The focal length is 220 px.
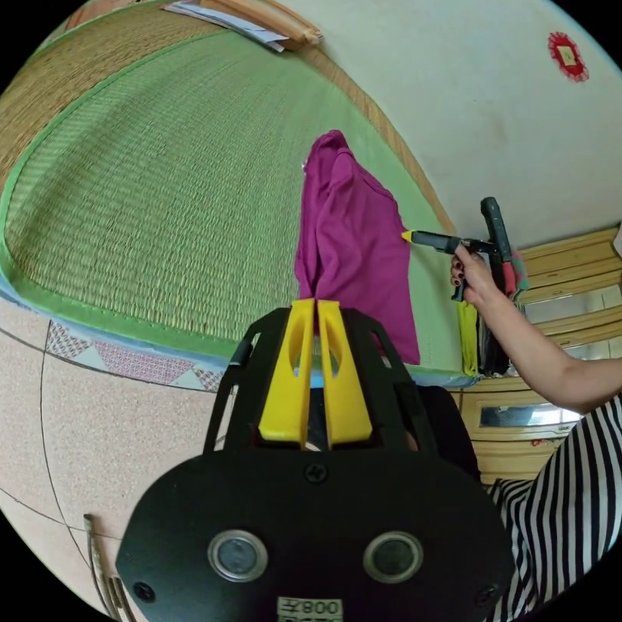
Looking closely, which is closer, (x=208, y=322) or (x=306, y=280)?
(x=208, y=322)

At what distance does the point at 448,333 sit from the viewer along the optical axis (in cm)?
68.3

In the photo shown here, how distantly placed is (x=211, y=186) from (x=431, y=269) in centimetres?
67.1

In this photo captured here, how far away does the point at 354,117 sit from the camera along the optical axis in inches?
17.58

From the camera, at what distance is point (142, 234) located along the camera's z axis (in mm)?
138

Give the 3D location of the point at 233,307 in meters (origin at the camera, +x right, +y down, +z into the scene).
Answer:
(-0.070, -0.003, 0.187)

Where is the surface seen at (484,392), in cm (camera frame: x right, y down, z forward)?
(134.4, 63.2, 127.9)

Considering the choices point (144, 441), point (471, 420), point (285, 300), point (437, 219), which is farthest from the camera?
point (471, 420)

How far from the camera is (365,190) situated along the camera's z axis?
1.201 ft

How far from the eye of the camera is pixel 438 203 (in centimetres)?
105.3

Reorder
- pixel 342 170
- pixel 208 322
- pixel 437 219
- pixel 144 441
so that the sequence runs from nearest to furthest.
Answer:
pixel 208 322 → pixel 342 170 → pixel 144 441 → pixel 437 219

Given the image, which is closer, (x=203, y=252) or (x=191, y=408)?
(x=203, y=252)

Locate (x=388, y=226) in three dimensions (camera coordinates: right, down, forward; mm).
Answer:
(160, -173, 408)

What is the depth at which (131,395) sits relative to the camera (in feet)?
1.682

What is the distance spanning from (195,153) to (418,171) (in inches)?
42.04

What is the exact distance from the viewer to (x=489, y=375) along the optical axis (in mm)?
1102

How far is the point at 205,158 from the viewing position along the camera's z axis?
185 millimetres

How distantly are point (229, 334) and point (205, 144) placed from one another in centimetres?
21.5

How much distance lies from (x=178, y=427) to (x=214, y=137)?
803mm

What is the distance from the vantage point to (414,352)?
381mm

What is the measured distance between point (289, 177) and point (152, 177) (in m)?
0.185

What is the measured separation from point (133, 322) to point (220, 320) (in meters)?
0.072

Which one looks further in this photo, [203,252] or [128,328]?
[203,252]
